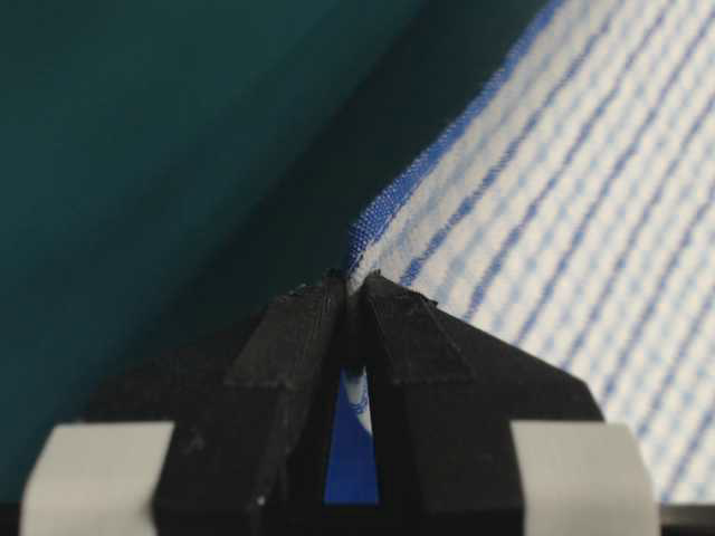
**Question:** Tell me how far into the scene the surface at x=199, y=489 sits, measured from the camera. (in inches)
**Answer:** The depth is 2.9 inches.

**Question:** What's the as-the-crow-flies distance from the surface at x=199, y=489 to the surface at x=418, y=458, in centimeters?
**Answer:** It comes to 2.5 centimeters.

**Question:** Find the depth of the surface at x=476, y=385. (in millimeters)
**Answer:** It's about 93 millimeters away.

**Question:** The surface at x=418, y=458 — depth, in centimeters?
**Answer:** 8.1 centimeters.

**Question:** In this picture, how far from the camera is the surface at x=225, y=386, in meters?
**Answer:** It's roughly 0.093 meters from the lens.

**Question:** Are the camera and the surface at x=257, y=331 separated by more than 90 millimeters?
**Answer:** Yes

